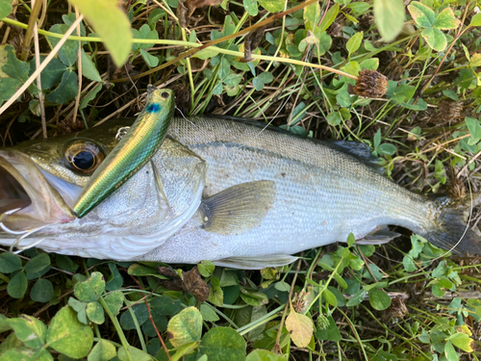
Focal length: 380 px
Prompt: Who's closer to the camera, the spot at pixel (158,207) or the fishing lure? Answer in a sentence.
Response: The fishing lure is closer to the camera.

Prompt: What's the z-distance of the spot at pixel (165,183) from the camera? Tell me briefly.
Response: Somewhere near 29.3 cm.

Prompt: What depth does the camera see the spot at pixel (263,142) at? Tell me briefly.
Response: 34.9 cm from the camera.

